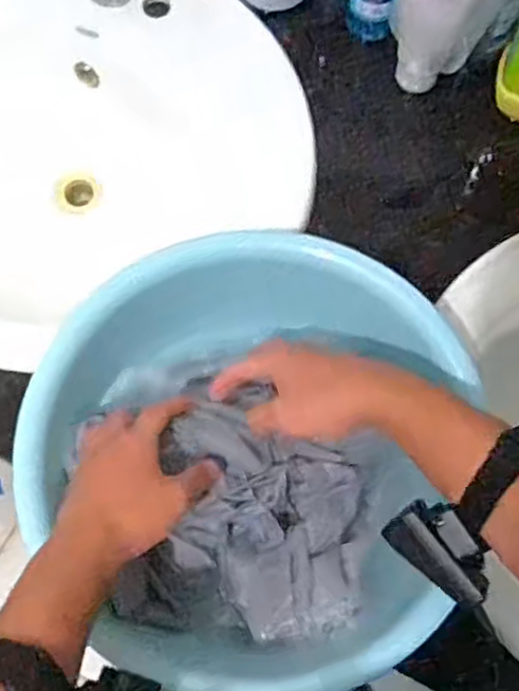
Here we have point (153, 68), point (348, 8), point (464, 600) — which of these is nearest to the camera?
point (464, 600)

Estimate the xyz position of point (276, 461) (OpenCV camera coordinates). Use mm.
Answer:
(13, 95, 568)

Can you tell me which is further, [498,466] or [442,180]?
[442,180]

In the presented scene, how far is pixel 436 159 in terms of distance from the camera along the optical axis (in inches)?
32.53

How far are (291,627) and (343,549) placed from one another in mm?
71

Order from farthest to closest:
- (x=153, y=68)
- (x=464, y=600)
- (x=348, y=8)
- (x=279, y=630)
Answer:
(x=153, y=68) > (x=348, y=8) > (x=279, y=630) > (x=464, y=600)

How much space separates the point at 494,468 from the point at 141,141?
0.598m

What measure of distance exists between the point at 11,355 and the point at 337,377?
0.339 metres

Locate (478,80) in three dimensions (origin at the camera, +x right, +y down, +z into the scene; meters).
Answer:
(0.217, -0.255, 0.768)

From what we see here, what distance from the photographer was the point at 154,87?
2.746ft

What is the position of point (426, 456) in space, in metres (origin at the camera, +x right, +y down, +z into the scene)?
(0.108, 0.075, 0.465)

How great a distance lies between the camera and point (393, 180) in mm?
851

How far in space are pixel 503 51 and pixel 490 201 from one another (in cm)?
15.2

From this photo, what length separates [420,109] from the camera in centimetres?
80.7

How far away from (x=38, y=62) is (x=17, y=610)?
634 millimetres

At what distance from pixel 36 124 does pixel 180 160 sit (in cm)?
16.1

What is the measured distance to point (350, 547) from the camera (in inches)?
21.33

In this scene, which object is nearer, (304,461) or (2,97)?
(304,461)

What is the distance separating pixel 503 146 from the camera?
786mm

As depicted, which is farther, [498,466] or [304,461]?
[304,461]

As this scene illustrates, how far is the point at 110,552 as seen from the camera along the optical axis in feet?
1.356

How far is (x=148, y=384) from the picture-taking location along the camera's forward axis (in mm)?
618

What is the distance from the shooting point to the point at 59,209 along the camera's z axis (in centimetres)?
87.3
